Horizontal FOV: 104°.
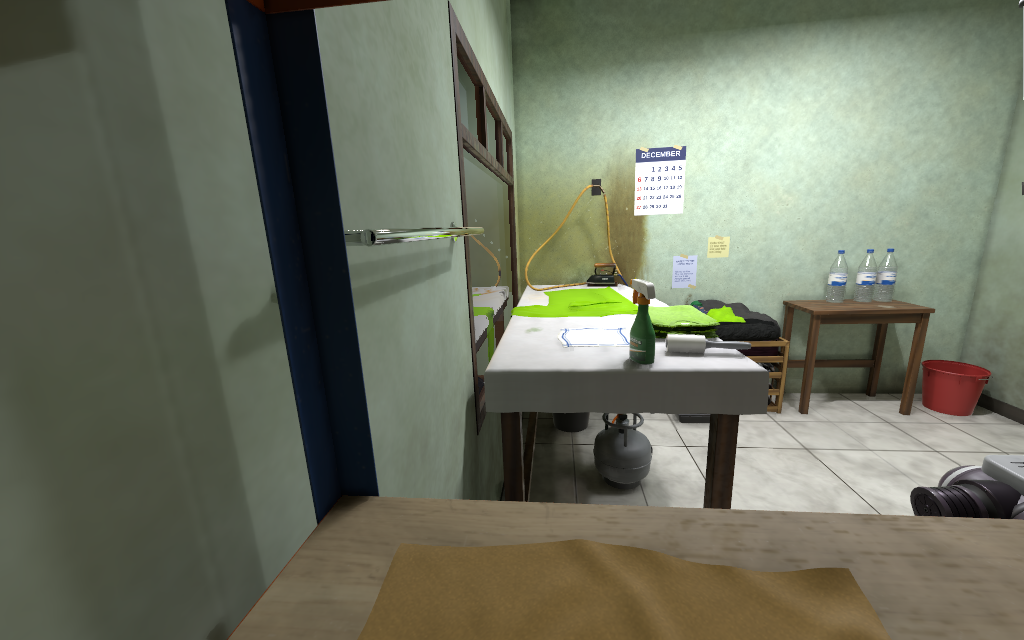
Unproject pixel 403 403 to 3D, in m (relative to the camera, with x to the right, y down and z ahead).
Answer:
(-0.177, 0.136, 0.651)

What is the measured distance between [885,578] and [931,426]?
291.1cm

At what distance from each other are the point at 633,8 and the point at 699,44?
435mm

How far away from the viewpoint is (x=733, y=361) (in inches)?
42.59

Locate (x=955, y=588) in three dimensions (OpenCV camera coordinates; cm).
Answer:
(27.6, 16.7, 24.8)

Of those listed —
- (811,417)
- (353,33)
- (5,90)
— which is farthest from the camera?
(811,417)

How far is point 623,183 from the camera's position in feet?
8.306

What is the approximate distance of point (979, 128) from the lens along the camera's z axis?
226.4 cm

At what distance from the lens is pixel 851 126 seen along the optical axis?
232.8 centimetres

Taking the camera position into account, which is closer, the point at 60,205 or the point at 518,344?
the point at 60,205

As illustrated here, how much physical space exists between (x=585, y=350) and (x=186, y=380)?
3.479 feet

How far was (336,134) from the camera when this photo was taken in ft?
1.524

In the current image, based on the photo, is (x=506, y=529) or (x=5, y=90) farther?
(x=506, y=529)

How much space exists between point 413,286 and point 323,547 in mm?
465

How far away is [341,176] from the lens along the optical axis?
47.4 centimetres

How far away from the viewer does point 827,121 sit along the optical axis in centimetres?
233.5

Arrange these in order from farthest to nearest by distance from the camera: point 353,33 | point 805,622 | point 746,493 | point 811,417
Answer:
point 811,417, point 746,493, point 353,33, point 805,622

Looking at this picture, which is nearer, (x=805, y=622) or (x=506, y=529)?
(x=805, y=622)

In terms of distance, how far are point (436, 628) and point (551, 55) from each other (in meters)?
2.824

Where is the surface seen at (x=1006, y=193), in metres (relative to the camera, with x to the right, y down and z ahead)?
(2.815, -0.720, 2.274)

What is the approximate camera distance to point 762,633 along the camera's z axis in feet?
0.741

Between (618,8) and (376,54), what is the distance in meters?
2.397

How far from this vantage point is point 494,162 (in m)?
1.640
